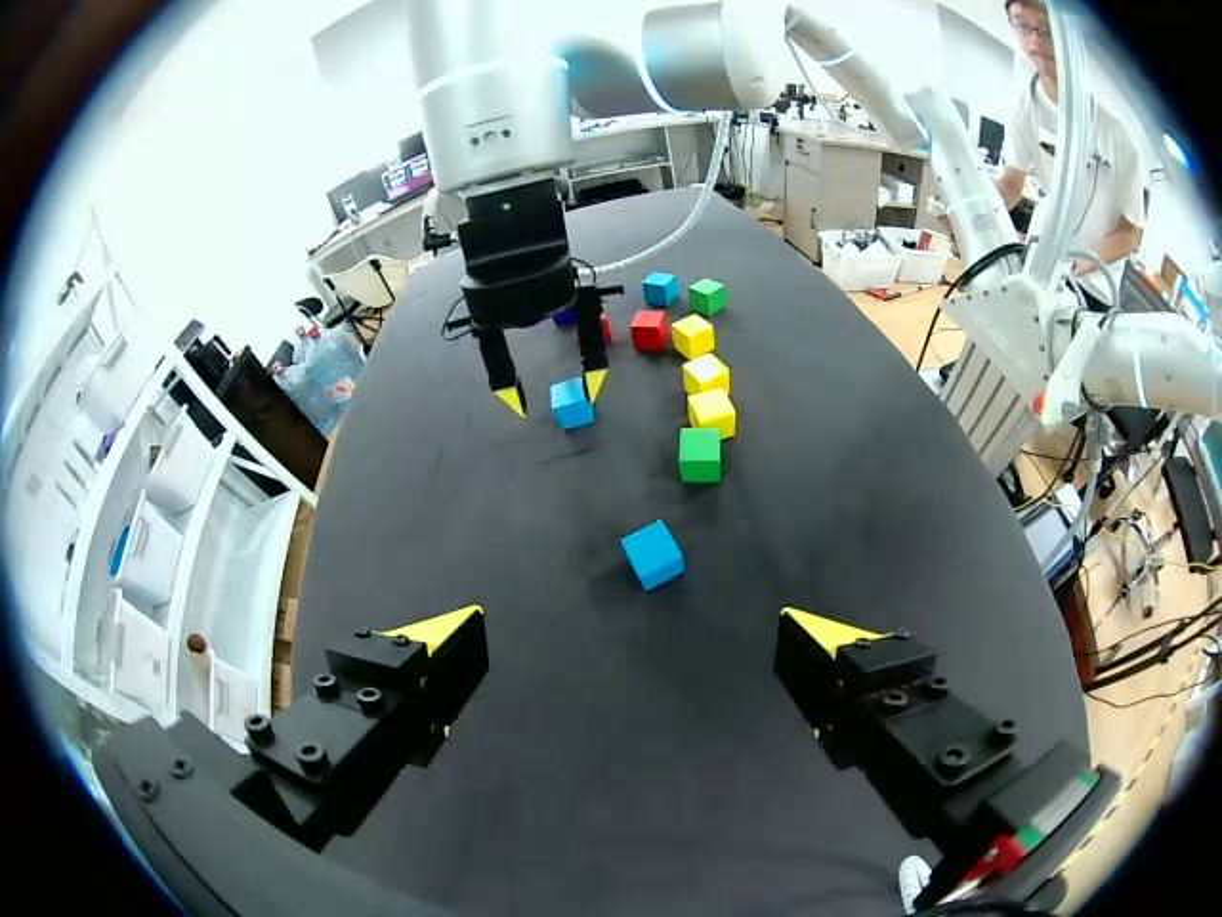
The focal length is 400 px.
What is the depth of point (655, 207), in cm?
67.8
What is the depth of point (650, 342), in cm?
39.8
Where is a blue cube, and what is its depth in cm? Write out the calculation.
Position in the image: (652, 549)
Edges: (642, 530), (667, 581)
Size in the image = sqrt((667 - 642)^2 + (581 - 530)^2) = 57 px
Physical size ≈ 3.7 cm
Distance = focal length * physical size / size in the image = 400 * 3.7 / 57 = 26.0 cm
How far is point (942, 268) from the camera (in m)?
1.58
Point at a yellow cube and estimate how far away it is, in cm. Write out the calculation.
Position in the image: (711, 409)
Edges: (688, 414), (736, 414)
Size in the image = 736 - 688 = 48 px
Physical size ≈ 3.8 cm
Distance = focal length * physical size / size in the image = 400 * 3.8 / 48 = 31.7 cm
